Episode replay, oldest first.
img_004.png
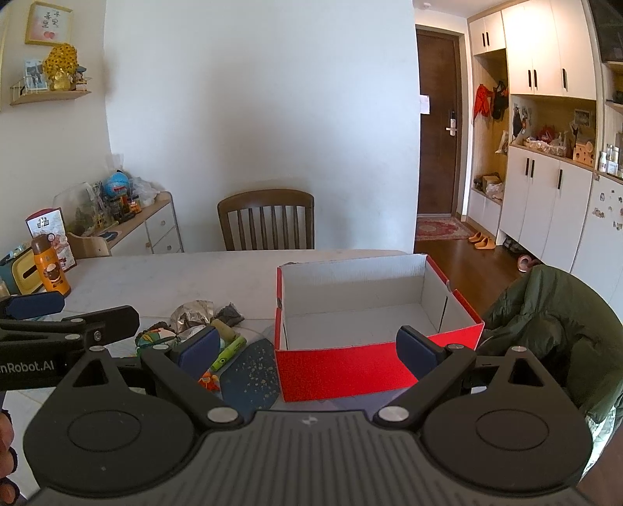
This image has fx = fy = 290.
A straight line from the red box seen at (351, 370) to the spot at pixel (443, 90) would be 3.142 metres long.
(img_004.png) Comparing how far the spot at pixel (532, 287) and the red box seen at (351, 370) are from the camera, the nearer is the red box seen at (351, 370).
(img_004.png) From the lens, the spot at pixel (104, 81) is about 1.071 metres away.
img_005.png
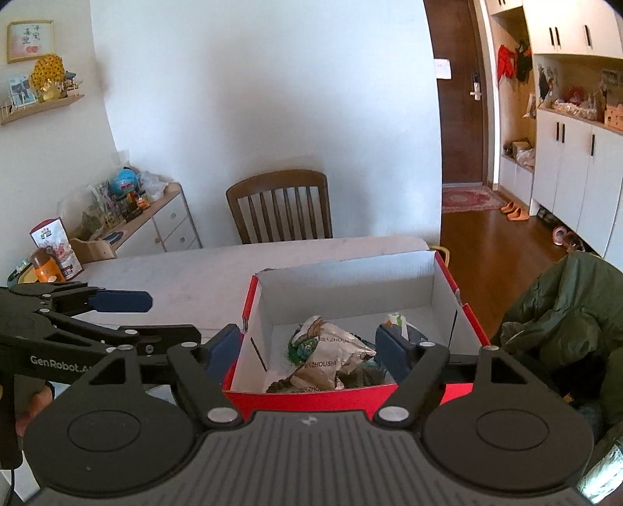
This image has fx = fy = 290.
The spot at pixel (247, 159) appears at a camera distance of 1.291 metres.
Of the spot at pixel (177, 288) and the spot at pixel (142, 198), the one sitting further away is the spot at pixel (142, 198).
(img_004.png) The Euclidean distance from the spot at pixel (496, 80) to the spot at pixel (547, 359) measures 3.010 metres.
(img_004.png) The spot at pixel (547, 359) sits 0.531 metres from the camera.
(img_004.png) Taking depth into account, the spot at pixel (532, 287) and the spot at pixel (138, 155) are 1.771 metres apart.
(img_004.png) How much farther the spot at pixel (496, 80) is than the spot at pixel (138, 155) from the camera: 0.854 metres.
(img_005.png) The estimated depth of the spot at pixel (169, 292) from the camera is 0.630 metres.
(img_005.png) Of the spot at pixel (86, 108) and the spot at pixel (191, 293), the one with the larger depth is the spot at pixel (86, 108).
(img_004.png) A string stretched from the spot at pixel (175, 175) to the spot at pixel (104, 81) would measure 0.742 metres.
